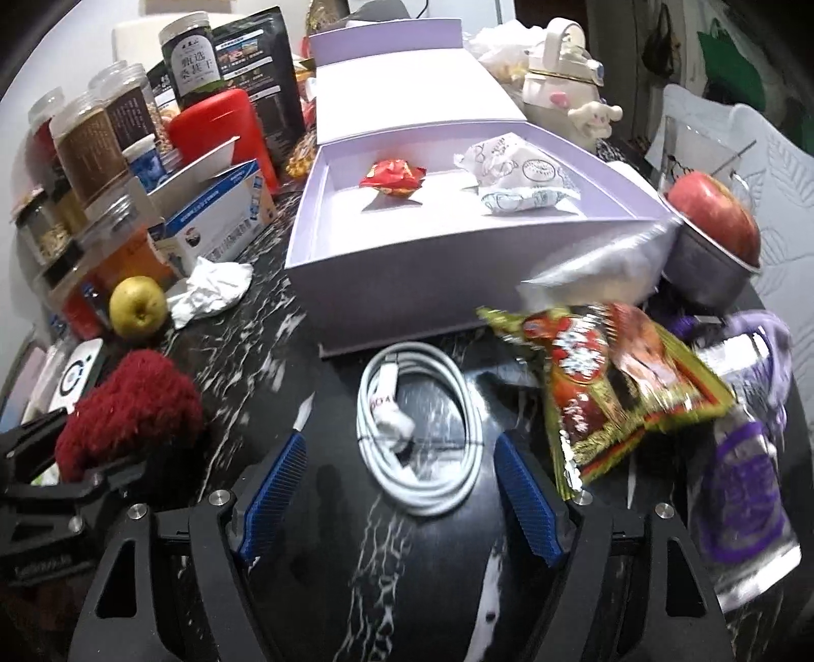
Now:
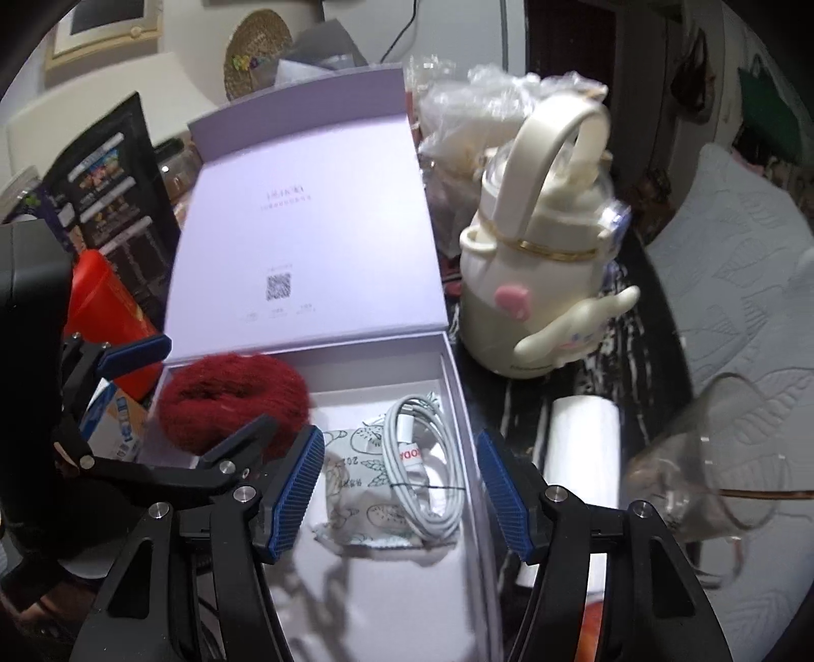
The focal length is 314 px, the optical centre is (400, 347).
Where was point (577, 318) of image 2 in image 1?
[593, 106]
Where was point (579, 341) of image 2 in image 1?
[598, 120]
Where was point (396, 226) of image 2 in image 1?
[481, 85]
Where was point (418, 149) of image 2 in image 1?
[479, 59]
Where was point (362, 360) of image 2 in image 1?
[479, 139]
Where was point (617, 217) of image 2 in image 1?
[596, 64]
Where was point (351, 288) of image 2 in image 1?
[466, 103]
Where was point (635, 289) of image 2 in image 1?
[619, 107]
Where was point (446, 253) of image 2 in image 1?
hidden
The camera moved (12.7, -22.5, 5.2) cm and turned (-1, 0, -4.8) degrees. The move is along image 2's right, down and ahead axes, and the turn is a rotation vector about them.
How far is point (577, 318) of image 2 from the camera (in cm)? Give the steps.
Match in image 1: (593, 106)
Lens distortion: too large to triangulate
Estimated depth ≈ 15.4 cm
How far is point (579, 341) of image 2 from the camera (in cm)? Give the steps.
Match in image 1: (598, 120)
Lens distortion: too large to triangulate
Estimated depth ≈ 16.4 cm
